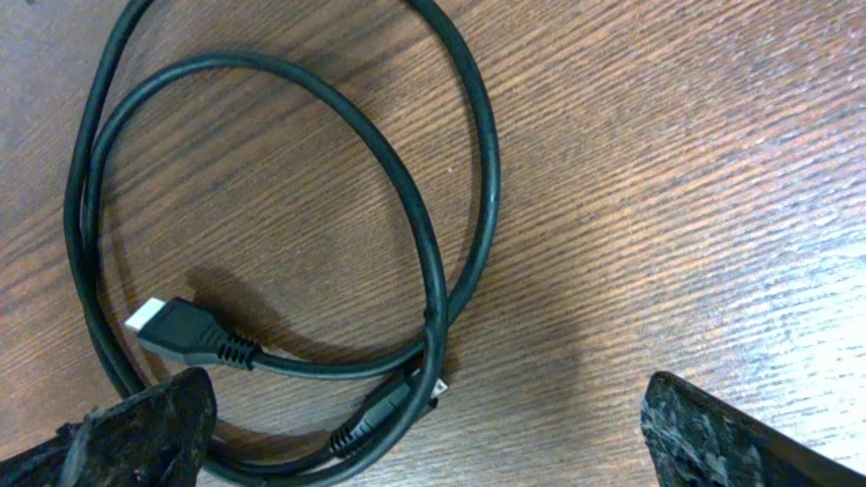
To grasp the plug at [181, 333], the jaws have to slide left.
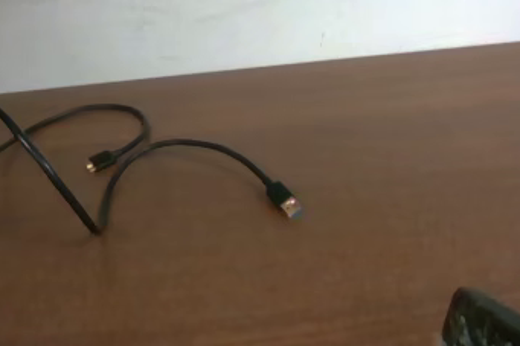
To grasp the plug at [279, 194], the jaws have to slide right.
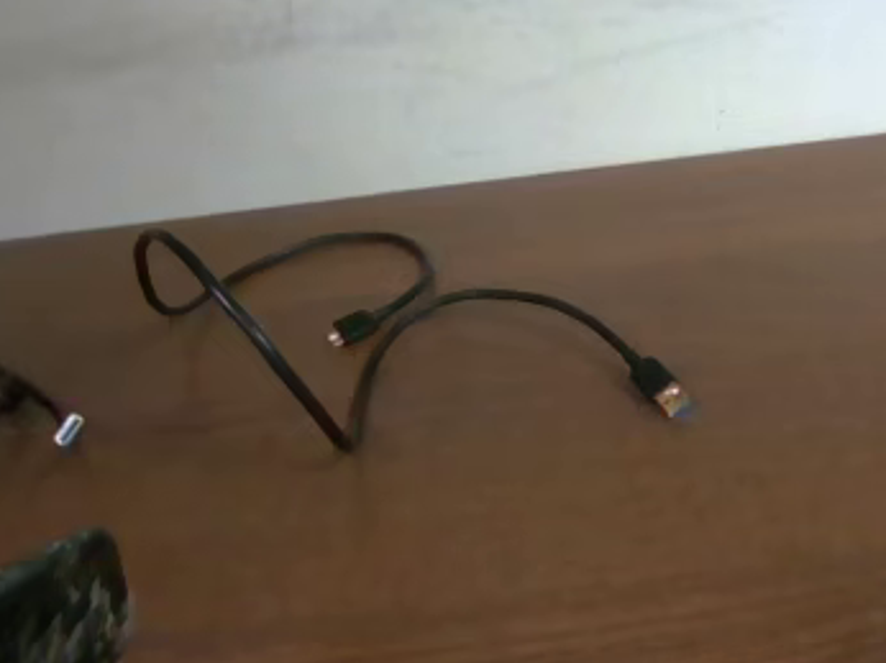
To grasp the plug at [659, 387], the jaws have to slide right.
